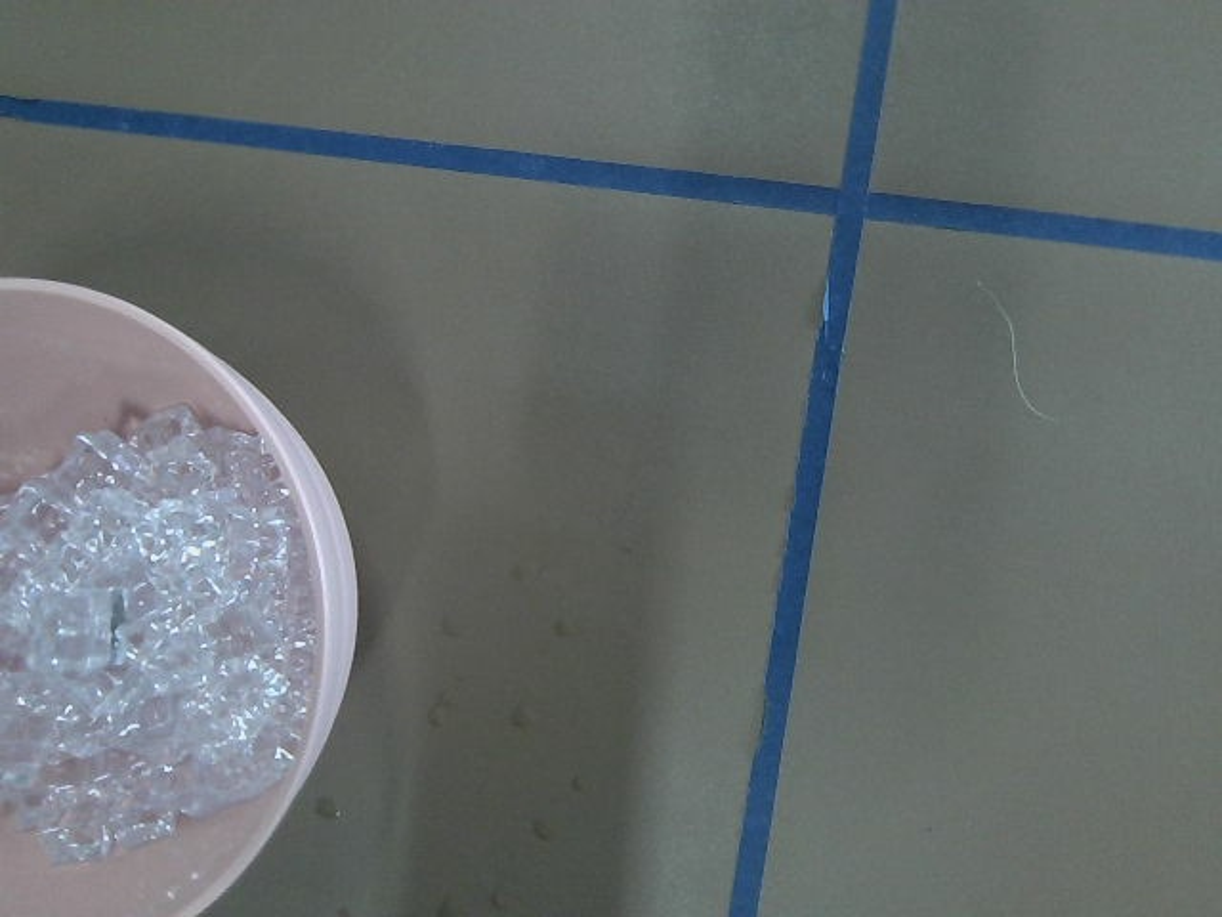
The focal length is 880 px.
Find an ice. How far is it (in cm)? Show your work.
Location: (159, 612)
Edges: (157, 413), (157, 839)
Size in pixels = 839 − 413 = 426 px
True size ≈ 14.9 cm
Distance from the camera = focal length × true size / size in pixels = 880 × 14.9 / 426 = 30.8 cm
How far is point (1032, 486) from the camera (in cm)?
31.6
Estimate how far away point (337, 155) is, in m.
0.35
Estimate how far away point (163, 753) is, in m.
0.30
